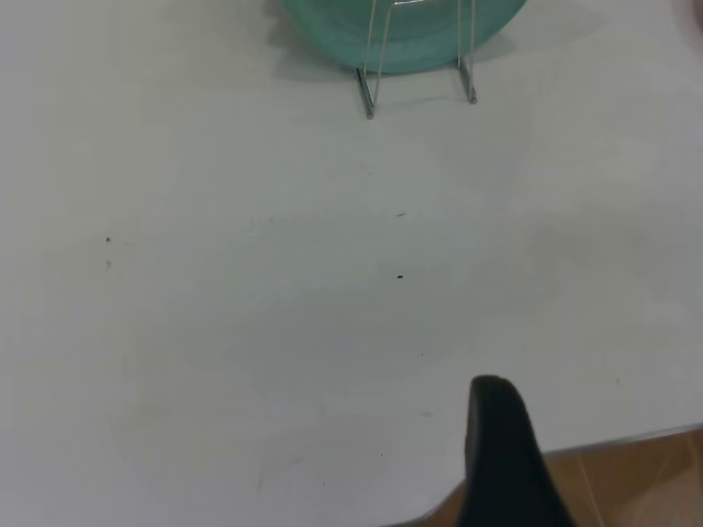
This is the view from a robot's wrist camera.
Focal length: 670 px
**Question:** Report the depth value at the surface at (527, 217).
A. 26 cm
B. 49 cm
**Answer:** B. 49 cm

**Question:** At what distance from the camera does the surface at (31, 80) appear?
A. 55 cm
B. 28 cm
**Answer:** A. 55 cm

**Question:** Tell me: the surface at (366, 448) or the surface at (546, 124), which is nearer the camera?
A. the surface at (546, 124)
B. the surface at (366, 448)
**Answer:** B. the surface at (366, 448)

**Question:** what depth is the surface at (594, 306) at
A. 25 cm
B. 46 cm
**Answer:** B. 46 cm

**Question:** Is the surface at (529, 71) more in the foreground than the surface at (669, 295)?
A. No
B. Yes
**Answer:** A. No

